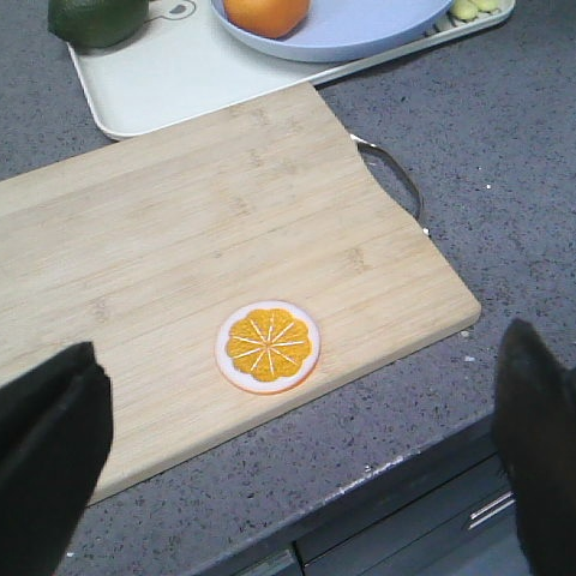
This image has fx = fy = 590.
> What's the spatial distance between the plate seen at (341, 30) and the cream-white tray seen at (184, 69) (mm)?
around 144 millimeters
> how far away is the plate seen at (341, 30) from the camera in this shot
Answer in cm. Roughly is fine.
around 53 centimeters
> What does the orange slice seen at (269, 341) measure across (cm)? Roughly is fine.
around 6 centimeters
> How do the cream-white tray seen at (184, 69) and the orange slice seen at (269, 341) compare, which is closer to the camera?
the orange slice
